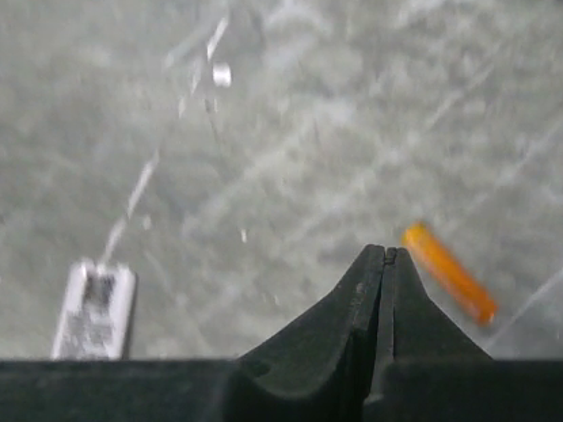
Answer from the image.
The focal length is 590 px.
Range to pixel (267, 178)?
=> 22.4 centimetres, roughly.
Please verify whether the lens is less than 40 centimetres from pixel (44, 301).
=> yes
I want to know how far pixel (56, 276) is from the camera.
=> It's roughly 24.0 centimetres from the lens.
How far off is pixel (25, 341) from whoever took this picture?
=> 24.2 centimetres.
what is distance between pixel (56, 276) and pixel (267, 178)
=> That's roughly 8.6 centimetres.
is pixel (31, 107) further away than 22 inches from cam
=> no
